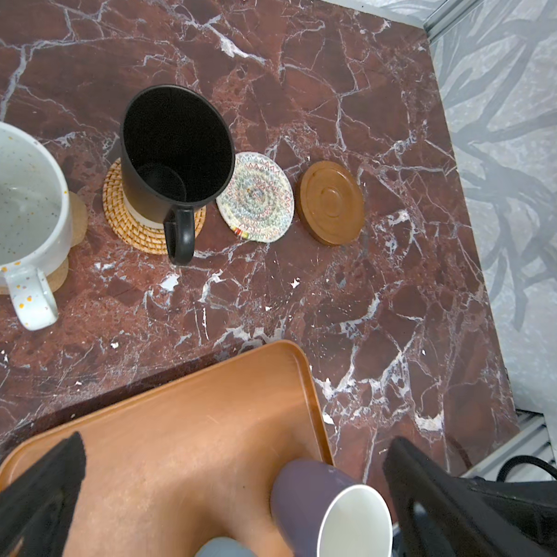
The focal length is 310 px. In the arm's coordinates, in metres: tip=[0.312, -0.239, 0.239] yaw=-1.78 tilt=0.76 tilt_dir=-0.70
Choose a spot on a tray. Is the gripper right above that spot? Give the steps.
Tray: at (187, 449)
Going straight down, the gripper lands at: (132, 379)
Error right in the picture ≈ 0.055 m
Error up in the picture ≈ -0.064 m
Picture right, in the arm's axes = (cos(yaw), sin(yaw)) = (cos(-1.78), sin(-1.78)) = (-0.208, -0.978)
Picture up, in the arm's axes = (-sin(yaw), cos(yaw)) = (0.978, -0.208)
Move = error right · picture right + error up · picture up = 0.055 · (-0.208, -0.978) + (-0.064) · (0.978, -0.208) = (-0.074, -0.040) m
New position = tip + move = (0.312, -0.239) + (-0.074, -0.040) = (0.238, -0.279) m
Length of the move = √((-0.074)² + (-0.040)²) = 0.084 m
Lined up (within 0.02 m)? 0.084 ≥ 0.02, so no
